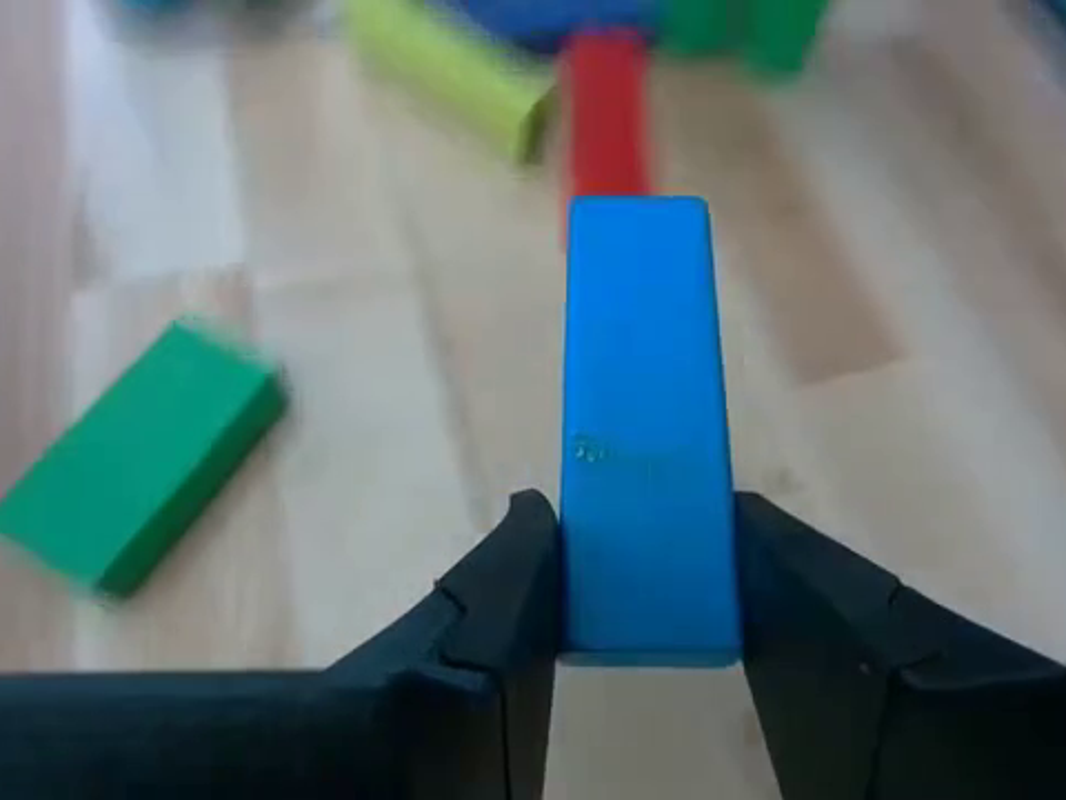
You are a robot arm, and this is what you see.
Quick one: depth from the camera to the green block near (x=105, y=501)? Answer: 149 mm.
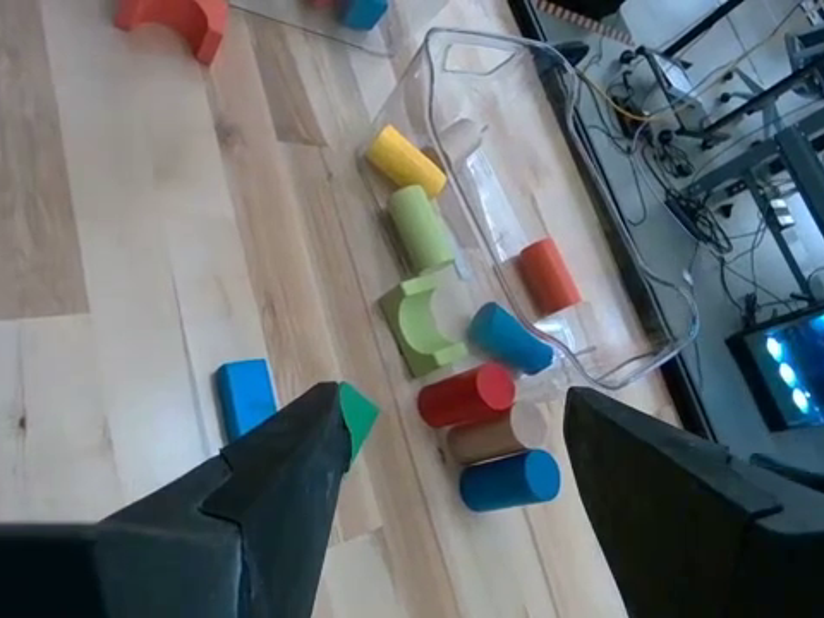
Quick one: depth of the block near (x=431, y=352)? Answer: 358 mm.
